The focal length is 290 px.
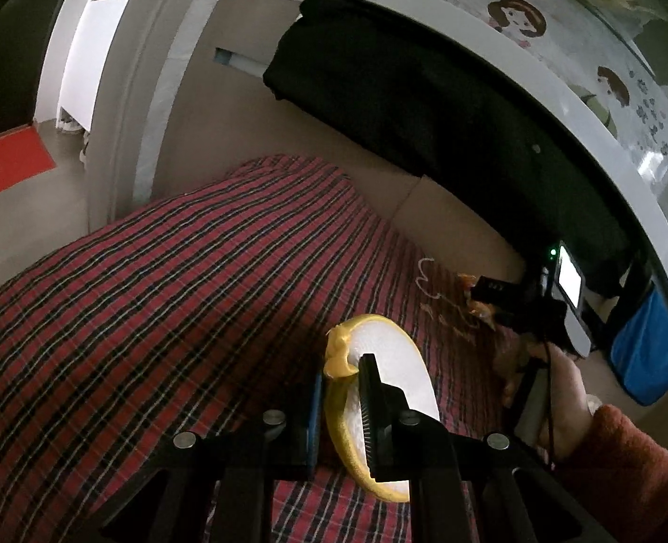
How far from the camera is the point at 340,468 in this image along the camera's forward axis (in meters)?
0.135

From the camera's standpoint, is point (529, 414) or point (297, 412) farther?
point (529, 414)

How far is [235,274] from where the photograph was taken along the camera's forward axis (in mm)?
207

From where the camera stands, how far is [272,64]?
12.32 inches

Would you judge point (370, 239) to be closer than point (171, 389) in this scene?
No

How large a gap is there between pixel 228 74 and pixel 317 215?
1.131 feet

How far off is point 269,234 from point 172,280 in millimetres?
107

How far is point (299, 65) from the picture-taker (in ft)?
1.029

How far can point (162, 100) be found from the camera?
0.432 meters

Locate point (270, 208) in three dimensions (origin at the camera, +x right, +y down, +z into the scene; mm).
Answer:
(-64, -64, 287)

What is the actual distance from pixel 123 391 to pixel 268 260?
6.02 inches

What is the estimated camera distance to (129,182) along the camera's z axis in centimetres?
49.5

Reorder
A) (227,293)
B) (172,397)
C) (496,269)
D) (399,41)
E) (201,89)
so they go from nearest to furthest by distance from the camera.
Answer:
(172,397), (227,293), (399,41), (496,269), (201,89)

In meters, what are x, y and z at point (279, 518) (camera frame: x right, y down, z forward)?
(-0.027, 0.118, 0.101)

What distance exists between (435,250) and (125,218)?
0.392m

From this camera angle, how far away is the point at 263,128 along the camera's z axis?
432 millimetres

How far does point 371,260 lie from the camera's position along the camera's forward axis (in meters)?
0.317
